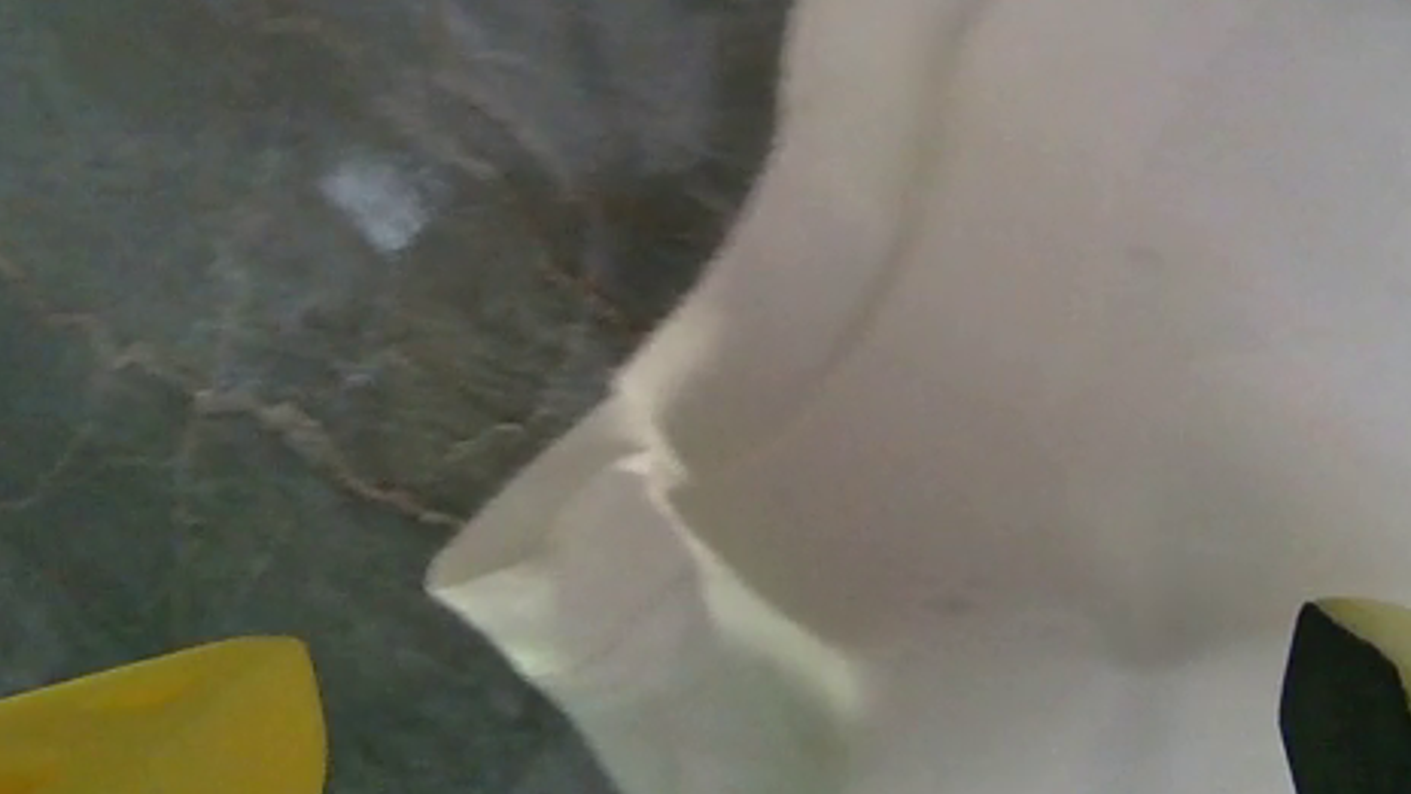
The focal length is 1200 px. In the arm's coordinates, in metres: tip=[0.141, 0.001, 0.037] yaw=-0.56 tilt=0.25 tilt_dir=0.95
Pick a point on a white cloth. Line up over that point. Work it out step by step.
White cloth: at (1193, 275)
Going straight down, the gripper lands at: (795, 502)
Gap right in the image ≈ 0.040 m
Gap up in the image ≈ 0.024 m
Image right, in the arm's axes = (cos(yaw), sin(yaw)) = (cos(-0.56), sin(-0.56)) = (0.847, -0.531)
Image up, in the arm's axes = (-sin(yaw), cos(yaw)) = (0.531, 0.847)
Move = gap right · image right + gap up · image up = 0.040 · (0.847, -0.531) + 0.024 · (0.531, 0.847) = (0.047, -0.001) m
New position = tip + move = (0.141, 0.001) + (0.047, -0.001) = (0.188, 0.000) m
Distance to move = √(0.047² + (-0.001)²) = 0.047 m
Lined up to begin with (within 0.02 m)? 0.047 ≥ 0.02, so no
